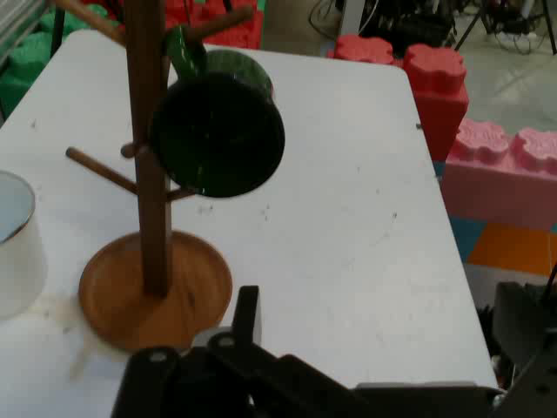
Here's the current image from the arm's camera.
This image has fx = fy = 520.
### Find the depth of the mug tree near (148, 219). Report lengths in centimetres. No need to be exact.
43 cm.

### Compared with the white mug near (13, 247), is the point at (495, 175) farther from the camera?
Yes.

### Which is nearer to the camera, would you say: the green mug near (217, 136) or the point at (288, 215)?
The green mug near (217, 136).

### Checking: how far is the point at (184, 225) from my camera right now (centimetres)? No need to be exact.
61 cm.

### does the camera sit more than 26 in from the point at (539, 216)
Yes.

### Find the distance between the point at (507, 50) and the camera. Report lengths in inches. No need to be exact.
97 in.

